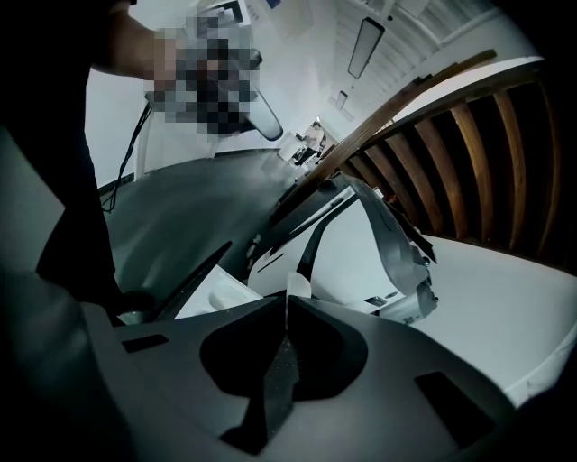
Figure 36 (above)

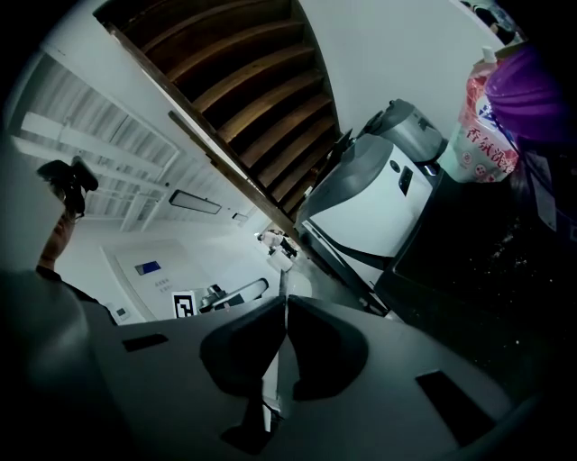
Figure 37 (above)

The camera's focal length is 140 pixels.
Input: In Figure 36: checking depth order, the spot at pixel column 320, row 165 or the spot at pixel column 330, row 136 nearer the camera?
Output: The spot at pixel column 320, row 165
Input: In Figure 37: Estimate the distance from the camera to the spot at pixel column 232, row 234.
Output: 3.85 m
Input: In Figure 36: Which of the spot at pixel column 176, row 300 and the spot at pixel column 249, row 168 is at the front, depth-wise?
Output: The spot at pixel column 176, row 300
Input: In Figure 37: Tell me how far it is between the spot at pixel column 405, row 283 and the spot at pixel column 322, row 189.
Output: 0.40 m
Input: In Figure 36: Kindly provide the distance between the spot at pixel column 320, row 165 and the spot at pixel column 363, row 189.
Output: 0.97 m
